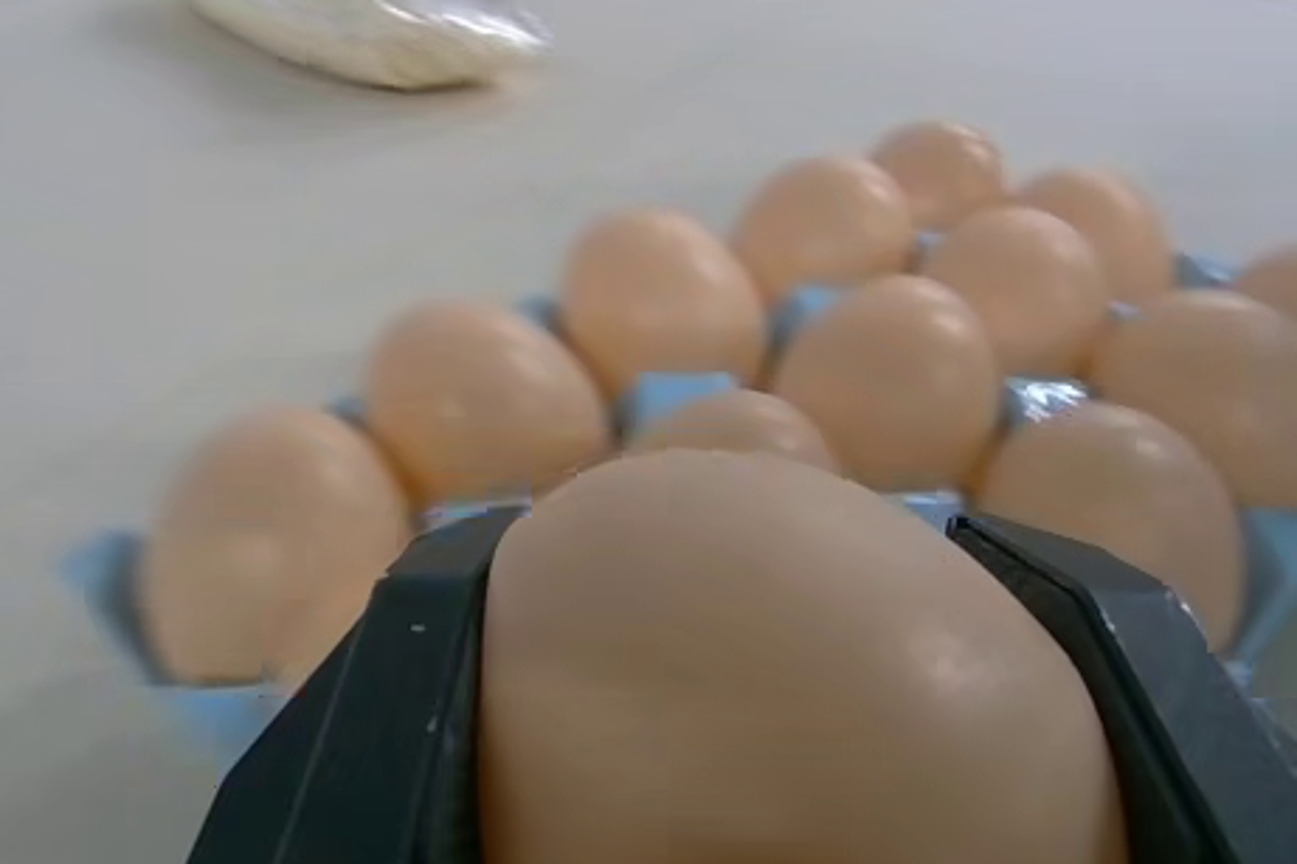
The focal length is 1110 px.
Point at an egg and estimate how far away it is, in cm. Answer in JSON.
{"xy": [800, 811], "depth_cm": 6.4}
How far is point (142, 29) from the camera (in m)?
0.481
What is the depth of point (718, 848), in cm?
6.4
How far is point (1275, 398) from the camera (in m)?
0.189
